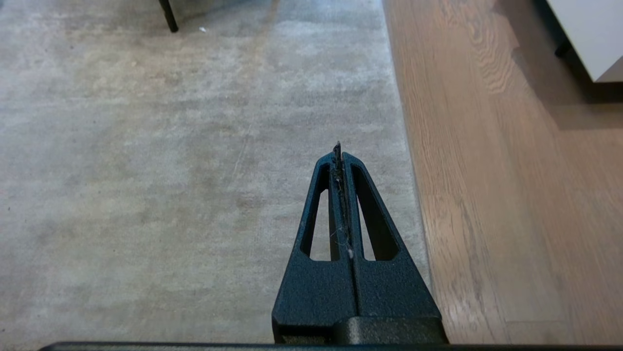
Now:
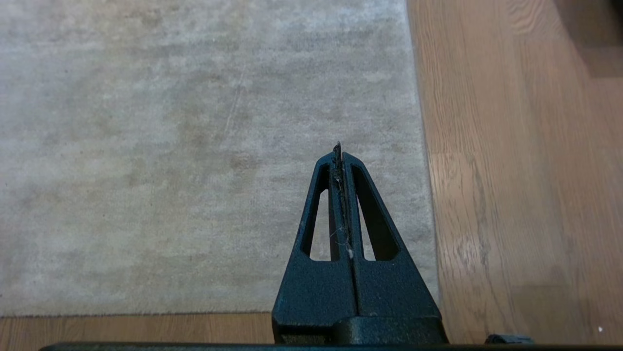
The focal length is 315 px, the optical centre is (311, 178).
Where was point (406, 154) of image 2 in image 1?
[399, 195]
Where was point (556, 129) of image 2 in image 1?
[534, 173]
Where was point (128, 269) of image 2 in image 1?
[132, 303]
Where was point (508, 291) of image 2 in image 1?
[504, 327]
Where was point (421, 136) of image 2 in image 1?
[412, 180]
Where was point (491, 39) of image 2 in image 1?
[469, 97]
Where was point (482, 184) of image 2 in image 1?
[470, 222]
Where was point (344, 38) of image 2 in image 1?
[341, 95]
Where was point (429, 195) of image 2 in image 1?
[421, 233]
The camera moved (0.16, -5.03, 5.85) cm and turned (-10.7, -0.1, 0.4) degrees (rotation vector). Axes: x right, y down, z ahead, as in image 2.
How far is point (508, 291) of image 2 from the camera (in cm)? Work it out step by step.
Same point in image 1: (504, 327)
Lens distortion: small
With the camera's turn undone = (504, 327) rotated by (10.7, 0.1, -0.4) degrees = (493, 259)
Parallax in y = 259 - 291 = -32 px
Pixels from centre = 259 - 178 = 81 px
Depth = (focal length · move down - pixels from centre · move ahead) / parallax = (315 · (-5.03) - 81 · 5.85) / (-32) = (-1584.45 - 473.85) / (-32) = -2058.3 / (-32) = 64.3 cm
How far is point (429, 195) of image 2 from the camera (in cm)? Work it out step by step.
Same point in image 1: (421, 233)
Lens distortion: small
With the camera's turn undone = (421, 233) rotated by (10.7, 0.1, -0.4) degrees = (420, 173)
Parallax in y = 173 - 195 = -22 px
Pixels from centre = 173 - 178 = -5 px
Depth = (focal length · move down - pixels from centre · move ahead) / parallax = (315 · (-5.03) - (-5) · 5.85) / (-22) = (-1584.45 - (-29.25)) / (-22) = -1555.2 / (-22) = 70.7 cm
